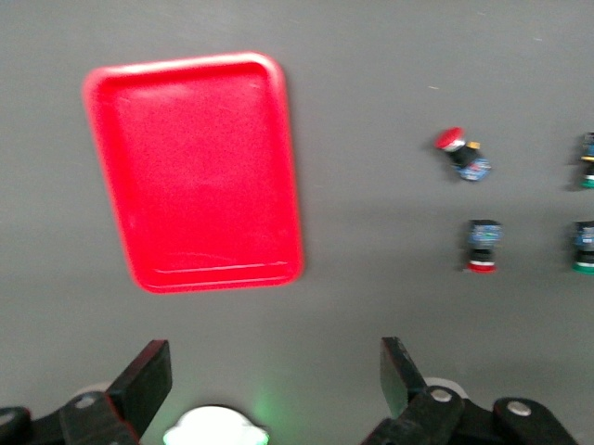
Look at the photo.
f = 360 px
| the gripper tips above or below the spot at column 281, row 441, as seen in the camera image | Above. |
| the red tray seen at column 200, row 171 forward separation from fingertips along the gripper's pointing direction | 38 centimeters. |
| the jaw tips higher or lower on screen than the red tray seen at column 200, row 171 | Lower. |
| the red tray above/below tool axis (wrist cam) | 11 centimeters up. |
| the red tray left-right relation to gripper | Left. |
